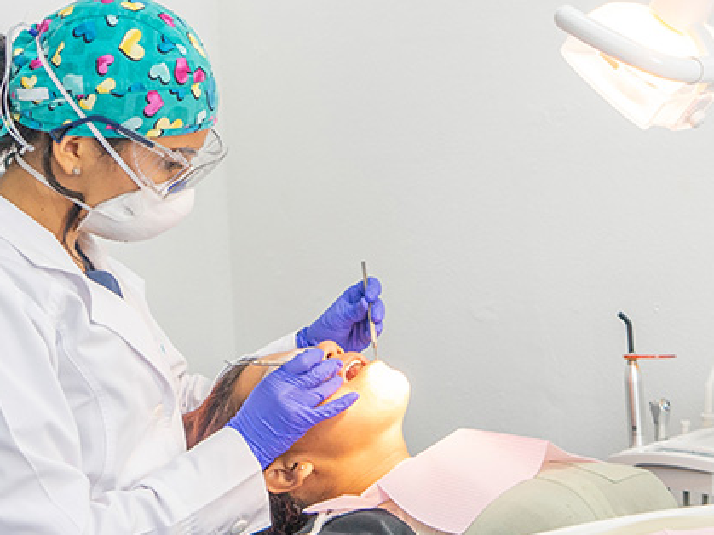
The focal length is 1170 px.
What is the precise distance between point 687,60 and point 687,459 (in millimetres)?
704

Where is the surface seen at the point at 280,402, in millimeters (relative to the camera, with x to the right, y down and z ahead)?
(-86, 157, 1411)

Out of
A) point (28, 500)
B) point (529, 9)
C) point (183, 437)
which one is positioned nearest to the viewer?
point (28, 500)

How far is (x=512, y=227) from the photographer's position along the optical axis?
7.76 feet

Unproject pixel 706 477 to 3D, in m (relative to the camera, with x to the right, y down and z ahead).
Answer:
(0.53, 0.32, 1.75)

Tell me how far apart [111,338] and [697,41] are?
77 cm

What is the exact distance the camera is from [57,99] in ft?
4.43

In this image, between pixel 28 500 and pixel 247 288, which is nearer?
pixel 28 500

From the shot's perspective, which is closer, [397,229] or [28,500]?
[28,500]

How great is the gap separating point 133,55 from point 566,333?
125 centimetres

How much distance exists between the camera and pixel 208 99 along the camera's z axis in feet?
4.63

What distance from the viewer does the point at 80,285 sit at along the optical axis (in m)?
1.38

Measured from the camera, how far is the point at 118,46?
4.42ft

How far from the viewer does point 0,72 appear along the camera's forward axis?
1.41 meters

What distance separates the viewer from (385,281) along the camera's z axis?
2525 mm

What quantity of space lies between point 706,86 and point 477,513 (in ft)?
2.17

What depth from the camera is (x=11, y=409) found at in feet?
4.07

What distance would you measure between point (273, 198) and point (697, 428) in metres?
1.05

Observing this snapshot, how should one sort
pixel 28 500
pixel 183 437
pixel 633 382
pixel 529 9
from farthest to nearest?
pixel 529 9 > pixel 633 382 > pixel 183 437 > pixel 28 500

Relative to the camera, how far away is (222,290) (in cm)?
269

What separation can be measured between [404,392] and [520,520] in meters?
0.25

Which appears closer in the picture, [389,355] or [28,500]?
[28,500]

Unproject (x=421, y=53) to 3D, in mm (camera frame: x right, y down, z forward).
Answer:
(135, -444, 2425)
